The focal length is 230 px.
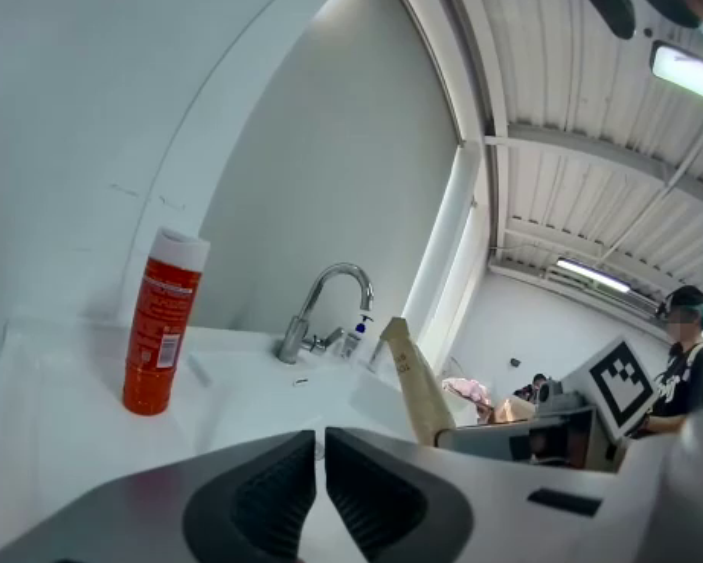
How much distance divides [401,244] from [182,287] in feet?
4.409

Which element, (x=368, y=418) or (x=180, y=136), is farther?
(x=368, y=418)

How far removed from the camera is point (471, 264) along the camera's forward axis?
307.6 cm

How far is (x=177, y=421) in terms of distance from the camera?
19.7 cm

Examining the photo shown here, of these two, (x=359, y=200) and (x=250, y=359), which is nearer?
(x=250, y=359)

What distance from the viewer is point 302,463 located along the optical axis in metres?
0.075

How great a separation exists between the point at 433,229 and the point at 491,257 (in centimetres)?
379.9

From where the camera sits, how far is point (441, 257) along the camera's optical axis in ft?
6.173

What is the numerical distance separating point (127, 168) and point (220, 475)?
38.5 cm

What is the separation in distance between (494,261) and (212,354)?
5633 millimetres

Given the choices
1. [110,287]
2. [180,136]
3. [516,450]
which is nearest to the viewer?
[516,450]

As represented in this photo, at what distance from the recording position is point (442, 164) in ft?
5.619

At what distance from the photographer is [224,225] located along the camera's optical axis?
0.501m

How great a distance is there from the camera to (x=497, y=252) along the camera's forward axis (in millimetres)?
4714

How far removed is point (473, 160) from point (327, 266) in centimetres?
191.0

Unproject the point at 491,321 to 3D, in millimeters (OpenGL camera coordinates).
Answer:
(3065, -781, -4642)

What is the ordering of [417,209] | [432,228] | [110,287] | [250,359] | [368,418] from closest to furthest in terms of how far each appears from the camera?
[110,287], [250,359], [368,418], [417,209], [432,228]

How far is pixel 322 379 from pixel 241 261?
0.374 meters

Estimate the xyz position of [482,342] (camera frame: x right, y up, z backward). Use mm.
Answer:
(2872, -1241, -4607)

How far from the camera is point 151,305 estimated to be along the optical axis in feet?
0.570

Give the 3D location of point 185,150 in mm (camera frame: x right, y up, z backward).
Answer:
(-243, 211, -279)

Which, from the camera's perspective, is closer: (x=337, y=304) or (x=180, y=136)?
(x=180, y=136)

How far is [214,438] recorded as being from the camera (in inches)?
8.23
